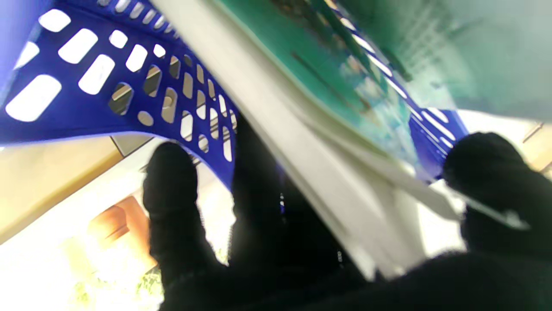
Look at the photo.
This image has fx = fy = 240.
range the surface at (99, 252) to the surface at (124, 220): 6.4 cm.
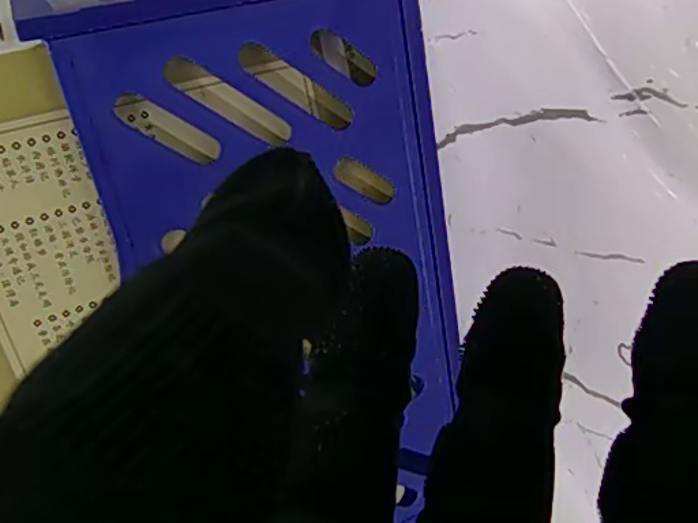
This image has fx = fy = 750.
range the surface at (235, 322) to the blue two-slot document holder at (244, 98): 19.9 cm.
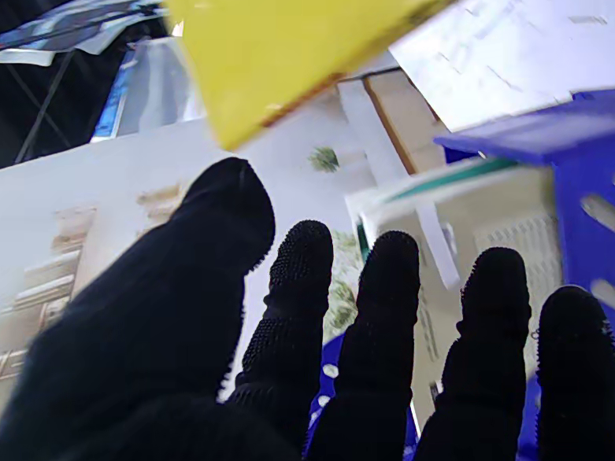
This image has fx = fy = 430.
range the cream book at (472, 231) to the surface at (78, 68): 543.2 cm.
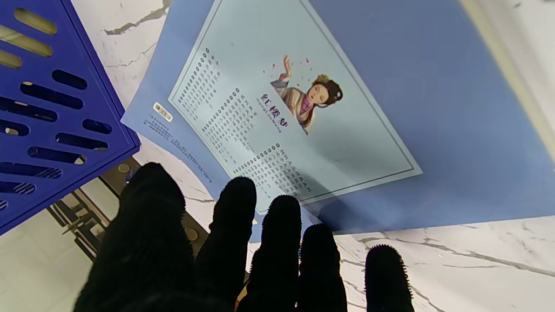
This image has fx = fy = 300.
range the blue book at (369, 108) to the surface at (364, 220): 6.6 cm.
